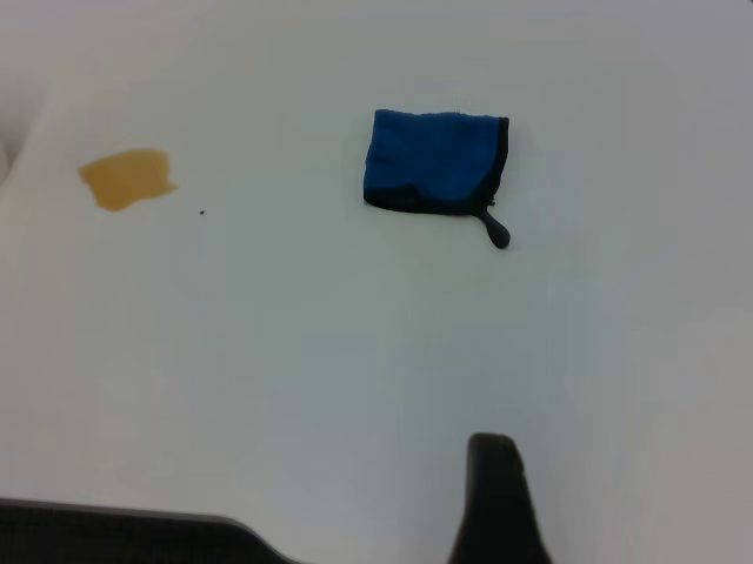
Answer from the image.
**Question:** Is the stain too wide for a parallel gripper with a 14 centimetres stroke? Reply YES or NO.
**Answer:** NO

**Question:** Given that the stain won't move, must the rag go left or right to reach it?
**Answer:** left

